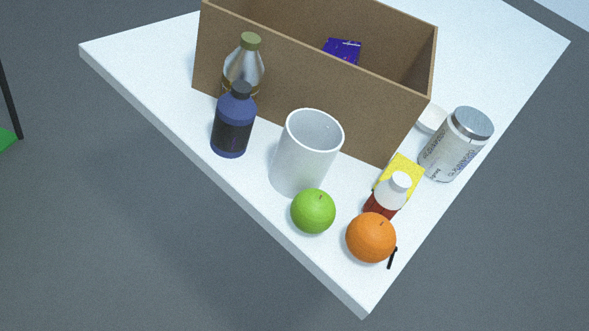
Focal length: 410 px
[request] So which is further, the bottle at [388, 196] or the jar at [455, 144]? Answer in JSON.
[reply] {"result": "jar"}
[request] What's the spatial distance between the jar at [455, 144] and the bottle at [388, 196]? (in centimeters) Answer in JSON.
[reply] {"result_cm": 19.2}
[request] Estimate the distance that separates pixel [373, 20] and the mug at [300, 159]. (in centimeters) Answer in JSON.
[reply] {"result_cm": 40.4}
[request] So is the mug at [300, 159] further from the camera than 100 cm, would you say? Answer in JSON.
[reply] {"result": false}
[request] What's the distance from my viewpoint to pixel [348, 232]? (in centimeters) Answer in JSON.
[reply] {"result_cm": 58.0}
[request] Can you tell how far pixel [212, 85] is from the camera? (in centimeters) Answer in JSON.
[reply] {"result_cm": 72.4}
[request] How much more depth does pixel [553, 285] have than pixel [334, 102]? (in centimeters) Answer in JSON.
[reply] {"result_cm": 110.0}
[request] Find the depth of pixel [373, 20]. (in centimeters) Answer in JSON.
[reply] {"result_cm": 82.1}
